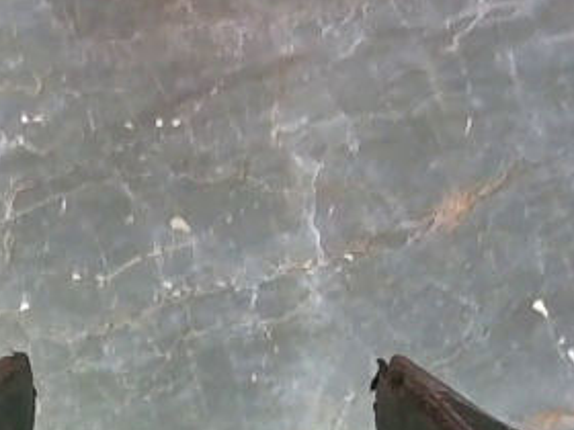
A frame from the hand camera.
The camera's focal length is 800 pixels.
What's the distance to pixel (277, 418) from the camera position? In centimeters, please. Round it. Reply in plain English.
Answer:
Pixel (277, 418) appears at a camera distance of 34 cm.
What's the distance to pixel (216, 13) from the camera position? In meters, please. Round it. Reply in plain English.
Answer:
Pixel (216, 13) appears at a camera distance of 0.37 m.
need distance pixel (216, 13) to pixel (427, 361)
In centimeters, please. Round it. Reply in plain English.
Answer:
The segment joining pixel (216, 13) and pixel (427, 361) has a length of 18 cm.
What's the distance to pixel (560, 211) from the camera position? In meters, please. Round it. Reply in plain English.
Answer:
In camera coordinates, pixel (560, 211) has a depth of 0.36 m.
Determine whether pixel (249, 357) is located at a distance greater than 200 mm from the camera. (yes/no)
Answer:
Yes
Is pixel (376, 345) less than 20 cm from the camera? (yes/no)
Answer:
No
